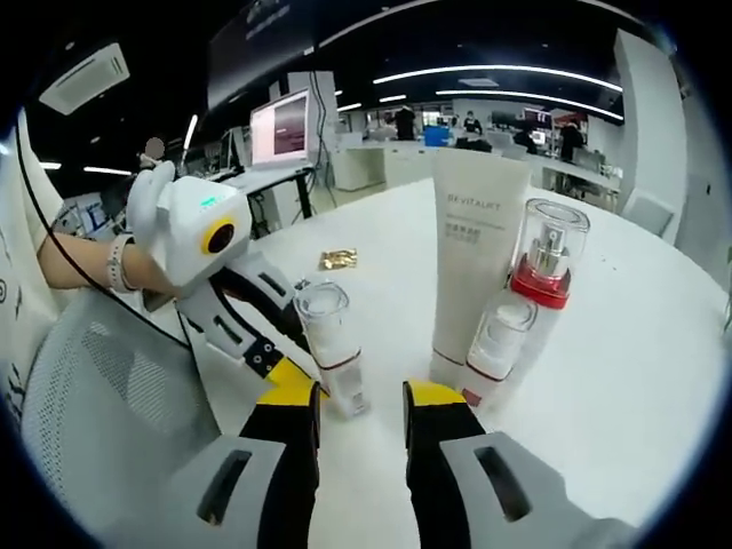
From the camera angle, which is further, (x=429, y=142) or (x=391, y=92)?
(x=391, y=92)

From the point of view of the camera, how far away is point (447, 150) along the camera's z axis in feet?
0.392

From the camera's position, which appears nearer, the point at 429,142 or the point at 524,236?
the point at 524,236

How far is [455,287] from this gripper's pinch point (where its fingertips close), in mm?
73

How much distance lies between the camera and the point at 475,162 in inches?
4.38

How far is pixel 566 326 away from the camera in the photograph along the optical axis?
21.7 cm

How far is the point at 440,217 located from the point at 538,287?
0.236 ft

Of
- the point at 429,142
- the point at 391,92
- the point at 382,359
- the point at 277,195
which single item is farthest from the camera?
the point at 391,92

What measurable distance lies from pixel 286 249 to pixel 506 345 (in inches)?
17.76

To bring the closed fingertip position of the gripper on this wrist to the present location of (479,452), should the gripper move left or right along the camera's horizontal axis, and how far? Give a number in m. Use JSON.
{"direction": "right", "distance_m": 0.024}

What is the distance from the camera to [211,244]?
0.416ft

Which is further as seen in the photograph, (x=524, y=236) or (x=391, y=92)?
(x=391, y=92)

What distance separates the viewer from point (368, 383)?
0.212 metres

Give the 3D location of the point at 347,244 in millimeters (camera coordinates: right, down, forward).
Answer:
(-29, -61, 469)

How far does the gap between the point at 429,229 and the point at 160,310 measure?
573 millimetres

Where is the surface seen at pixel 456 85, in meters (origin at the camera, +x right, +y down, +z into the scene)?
(2.006, -4.026, 3.657)

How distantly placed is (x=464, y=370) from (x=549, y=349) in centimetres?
16.3

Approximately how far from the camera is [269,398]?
3.36 inches

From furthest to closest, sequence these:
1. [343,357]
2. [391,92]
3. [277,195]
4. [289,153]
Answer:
[391,92] > [277,195] > [289,153] > [343,357]

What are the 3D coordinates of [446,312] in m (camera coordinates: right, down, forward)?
(0.061, 0.027, 0.167)

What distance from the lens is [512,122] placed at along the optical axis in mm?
3417

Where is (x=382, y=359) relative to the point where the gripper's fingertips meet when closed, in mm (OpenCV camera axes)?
(9, 30, 107)

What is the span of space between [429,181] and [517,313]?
0.904 m

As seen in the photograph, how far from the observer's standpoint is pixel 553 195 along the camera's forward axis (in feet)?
2.266

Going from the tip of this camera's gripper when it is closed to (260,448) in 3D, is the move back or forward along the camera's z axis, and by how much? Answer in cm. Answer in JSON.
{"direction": "back", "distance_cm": 7.6}

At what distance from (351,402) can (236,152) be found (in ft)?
4.808

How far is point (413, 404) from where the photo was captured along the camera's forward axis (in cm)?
8.6
